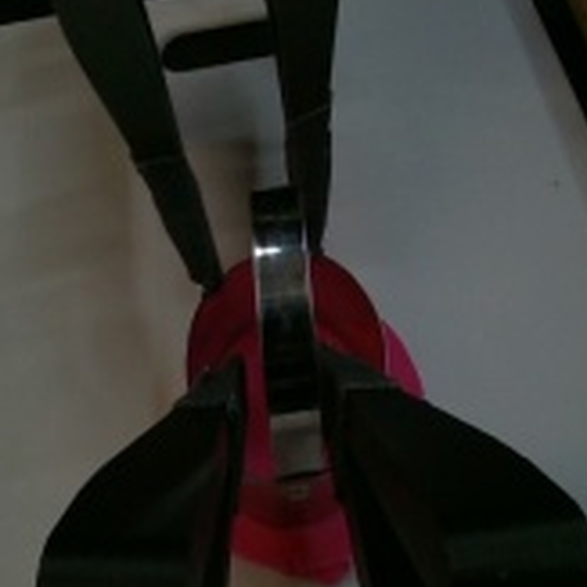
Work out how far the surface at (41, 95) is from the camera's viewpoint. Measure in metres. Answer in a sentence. Along the camera's viewing axis, the surface at (41, 95) is 0.261 metres out.
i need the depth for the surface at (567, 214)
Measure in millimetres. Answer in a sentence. Looking through the camera, the surface at (567, 214) is about 239 millimetres away.
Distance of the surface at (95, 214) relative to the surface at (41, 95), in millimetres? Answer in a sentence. The segment joining the surface at (41, 95) and the surface at (95, 214) has a length of 65 millimetres.
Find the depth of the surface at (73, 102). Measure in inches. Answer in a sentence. In this image, the depth of the surface at (73, 102) is roughly 10.2 inches.
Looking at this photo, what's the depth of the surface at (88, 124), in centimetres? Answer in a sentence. The estimated depth of the surface at (88, 124) from the camera is 25.4 centimetres.
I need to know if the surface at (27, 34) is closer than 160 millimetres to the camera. No.
